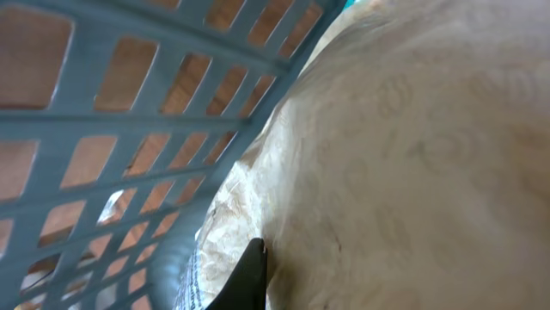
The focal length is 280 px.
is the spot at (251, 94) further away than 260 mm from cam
nope
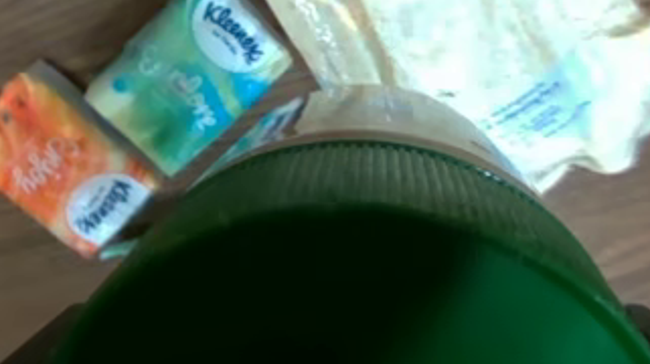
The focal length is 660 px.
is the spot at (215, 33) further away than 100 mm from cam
yep
